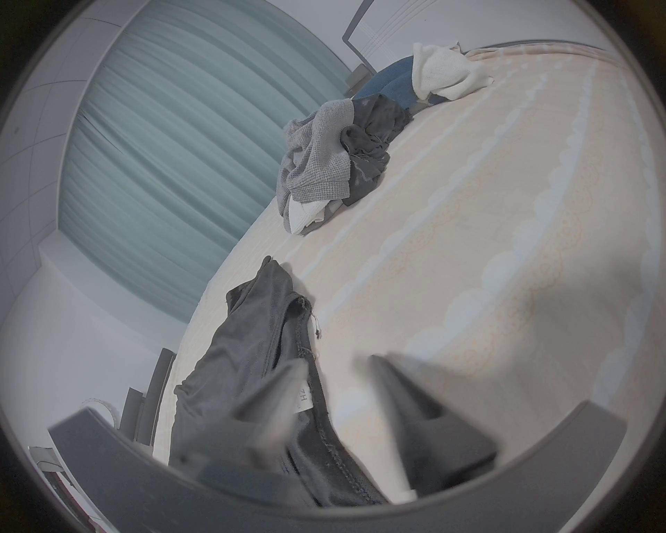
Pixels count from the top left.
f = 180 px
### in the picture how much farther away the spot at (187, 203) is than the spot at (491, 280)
~115.4 centimeters.

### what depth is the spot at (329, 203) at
~24.7 centimeters.

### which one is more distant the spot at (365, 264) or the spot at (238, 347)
The spot at (238, 347).

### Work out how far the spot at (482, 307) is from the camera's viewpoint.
~7.3 centimeters.

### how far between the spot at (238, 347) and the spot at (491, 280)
~29.1 centimeters.

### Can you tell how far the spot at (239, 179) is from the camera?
~125.3 centimeters.

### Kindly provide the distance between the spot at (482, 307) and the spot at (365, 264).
~9.5 centimeters.

